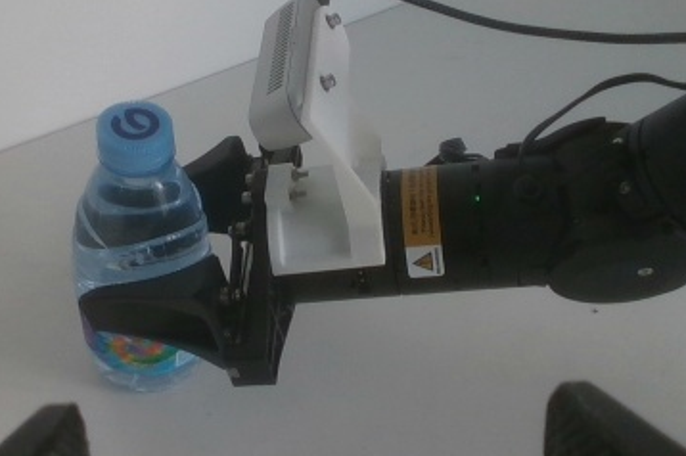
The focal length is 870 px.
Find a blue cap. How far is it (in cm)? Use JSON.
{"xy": [133, 125], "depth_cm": 38.0}
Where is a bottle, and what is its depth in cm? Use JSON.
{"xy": [140, 223], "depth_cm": 38.6}
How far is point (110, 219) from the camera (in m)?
0.386
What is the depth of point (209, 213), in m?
0.423
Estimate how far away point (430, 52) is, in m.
0.702
